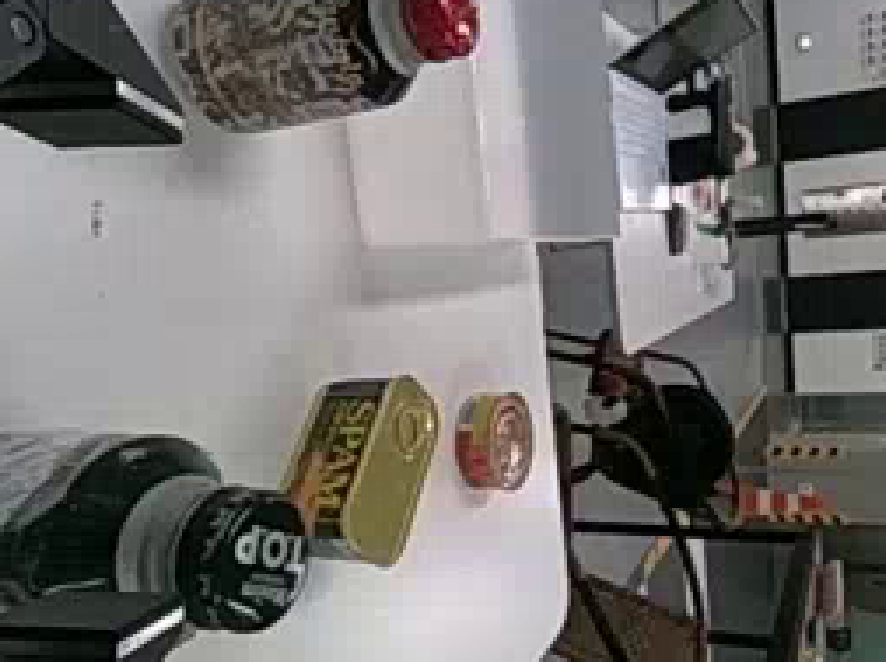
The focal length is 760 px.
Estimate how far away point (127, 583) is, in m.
0.190
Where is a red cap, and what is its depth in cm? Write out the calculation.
Location: (439, 1)
Edges: (408, 17), (473, 4)
Size in the image = sqrt((473 - 408)**2 + (17 - 4)**2) = 66 px
Real size ~ 2.7 cm
Depth = focal length * real size / size in the image = 760 * 2.7 / 66 = 31.1 cm
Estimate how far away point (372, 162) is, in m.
0.445
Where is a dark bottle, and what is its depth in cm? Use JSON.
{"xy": [306, 43], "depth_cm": 31.7}
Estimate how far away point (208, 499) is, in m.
0.196
